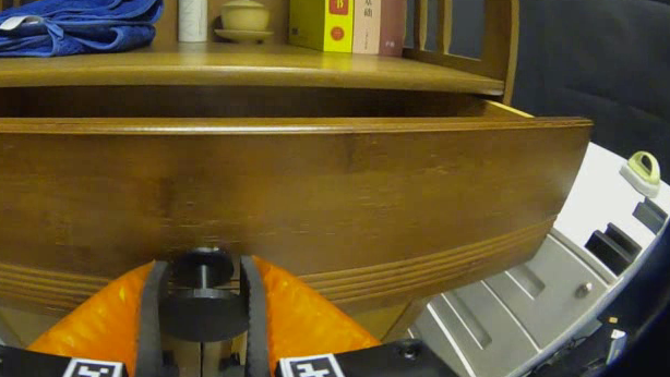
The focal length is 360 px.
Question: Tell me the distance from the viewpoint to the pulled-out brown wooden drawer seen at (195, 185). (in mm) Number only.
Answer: 134

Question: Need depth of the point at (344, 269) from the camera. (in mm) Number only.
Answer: 187

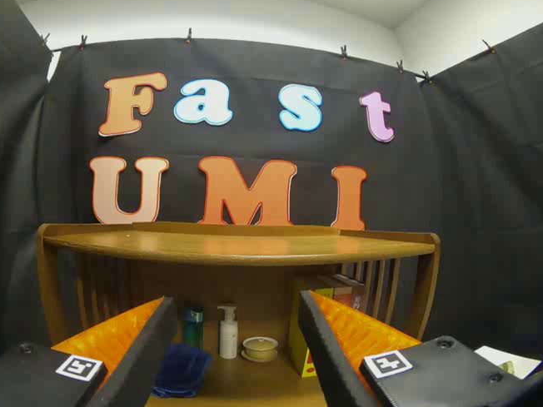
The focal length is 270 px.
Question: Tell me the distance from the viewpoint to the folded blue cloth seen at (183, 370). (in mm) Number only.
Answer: 457

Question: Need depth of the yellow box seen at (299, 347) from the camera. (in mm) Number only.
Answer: 590

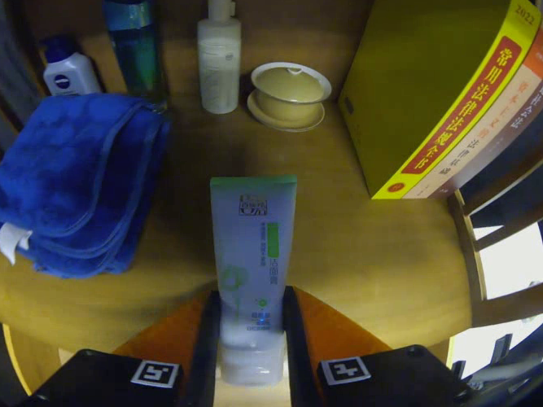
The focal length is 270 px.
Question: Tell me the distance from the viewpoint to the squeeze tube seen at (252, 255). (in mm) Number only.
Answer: 124

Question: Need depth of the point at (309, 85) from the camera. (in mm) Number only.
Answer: 248

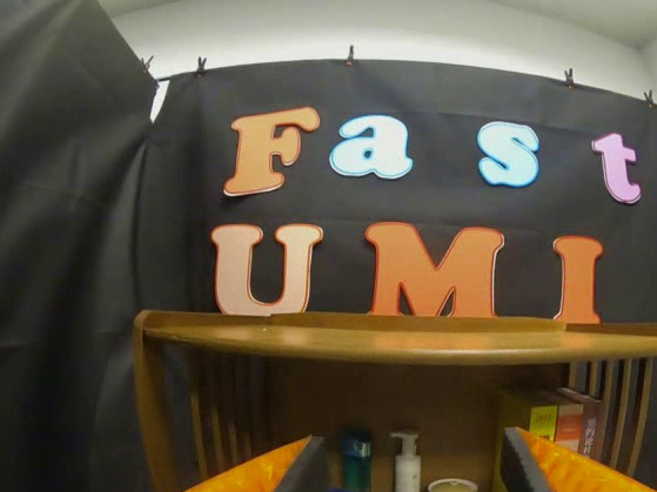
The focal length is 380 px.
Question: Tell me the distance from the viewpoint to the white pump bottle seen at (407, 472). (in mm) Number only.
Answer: 549

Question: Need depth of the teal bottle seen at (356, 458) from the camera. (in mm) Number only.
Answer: 573

